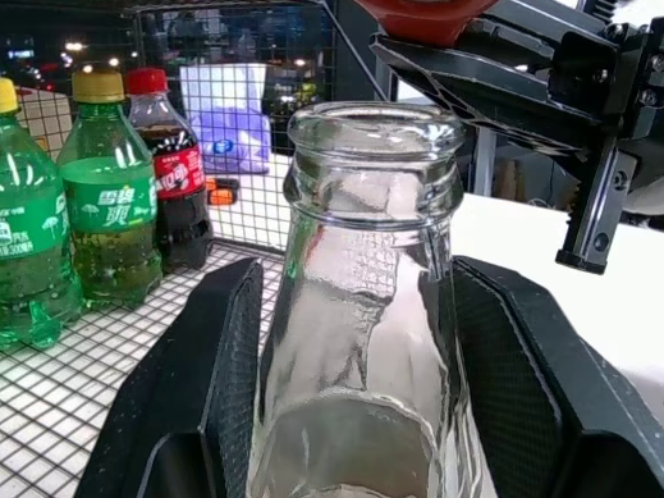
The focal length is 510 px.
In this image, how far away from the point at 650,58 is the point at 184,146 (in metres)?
0.30

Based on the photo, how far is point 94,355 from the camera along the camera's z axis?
11.99 inches

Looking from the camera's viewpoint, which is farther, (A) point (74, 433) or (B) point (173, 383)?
(A) point (74, 433)

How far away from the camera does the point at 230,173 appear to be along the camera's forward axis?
66.3 cm

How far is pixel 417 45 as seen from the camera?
12.8 centimetres

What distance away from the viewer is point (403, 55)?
127 mm

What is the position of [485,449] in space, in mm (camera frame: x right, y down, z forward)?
(27, 35, 89)

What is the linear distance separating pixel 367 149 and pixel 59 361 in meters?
0.28

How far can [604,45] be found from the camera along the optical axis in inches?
5.64

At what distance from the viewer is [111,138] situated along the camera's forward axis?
0.31 m

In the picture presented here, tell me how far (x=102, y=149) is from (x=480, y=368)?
0.29 meters

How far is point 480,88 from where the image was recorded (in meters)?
0.14

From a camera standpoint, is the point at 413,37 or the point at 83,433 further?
the point at 83,433

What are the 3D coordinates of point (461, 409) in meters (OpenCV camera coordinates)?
(0.023, 0.029, 0.093)

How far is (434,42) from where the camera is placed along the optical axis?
0.13 meters

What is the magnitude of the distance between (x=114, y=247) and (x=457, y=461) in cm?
28.8

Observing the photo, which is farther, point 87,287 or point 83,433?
point 87,287

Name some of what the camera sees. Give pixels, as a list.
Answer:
- bottle (367, 315)
